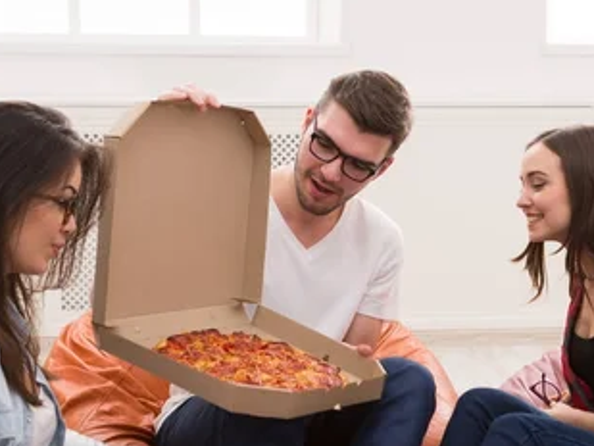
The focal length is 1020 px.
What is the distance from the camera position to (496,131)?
4.00 meters

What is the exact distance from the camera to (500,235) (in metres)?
4.07

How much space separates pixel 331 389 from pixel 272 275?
52cm

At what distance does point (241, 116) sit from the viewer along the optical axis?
1981mm

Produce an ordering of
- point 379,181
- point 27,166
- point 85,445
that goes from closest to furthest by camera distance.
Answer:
point 27,166
point 85,445
point 379,181

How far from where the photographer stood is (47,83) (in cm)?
416

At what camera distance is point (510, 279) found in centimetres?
410

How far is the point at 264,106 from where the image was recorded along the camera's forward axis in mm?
3910

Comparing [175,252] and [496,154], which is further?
[496,154]

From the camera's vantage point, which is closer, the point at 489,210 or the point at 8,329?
the point at 8,329

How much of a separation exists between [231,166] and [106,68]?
7.52ft

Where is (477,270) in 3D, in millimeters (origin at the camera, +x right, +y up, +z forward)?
(727, -190, 4084)

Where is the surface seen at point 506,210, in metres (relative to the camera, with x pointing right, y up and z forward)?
(0.84, 0.05, 4.05)

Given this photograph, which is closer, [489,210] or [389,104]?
[389,104]

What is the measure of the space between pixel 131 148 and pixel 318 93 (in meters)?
2.50

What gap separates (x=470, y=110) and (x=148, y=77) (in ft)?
4.26

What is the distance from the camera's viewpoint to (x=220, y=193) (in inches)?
78.8

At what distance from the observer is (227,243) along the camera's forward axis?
2.04 m

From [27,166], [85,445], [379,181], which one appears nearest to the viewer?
[27,166]

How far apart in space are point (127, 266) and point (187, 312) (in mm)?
193

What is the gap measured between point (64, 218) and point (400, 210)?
105 inches

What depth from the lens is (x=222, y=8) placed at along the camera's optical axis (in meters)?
4.39

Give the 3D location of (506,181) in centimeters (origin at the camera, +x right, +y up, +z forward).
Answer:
(83, 16, 403)
